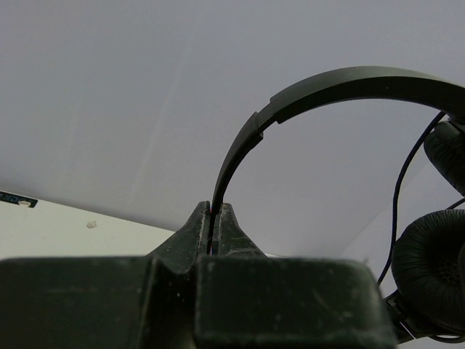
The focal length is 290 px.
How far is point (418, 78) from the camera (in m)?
0.095
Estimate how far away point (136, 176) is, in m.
0.807
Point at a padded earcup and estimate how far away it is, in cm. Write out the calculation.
Pixel: (425, 256)
Edges: (428, 214), (428, 318)
Apparent span = 318 − 214 = 104 px
Physical span ≈ 6.0 cm
Distance = focal length × physical span ÷ apparent span = 290 × 6.0 ÷ 104 = 16.7 cm
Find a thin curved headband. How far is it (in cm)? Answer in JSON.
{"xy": [356, 83], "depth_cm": 9.4}
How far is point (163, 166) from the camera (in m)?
0.802
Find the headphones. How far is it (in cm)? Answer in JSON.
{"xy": [426, 305], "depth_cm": 15.8}
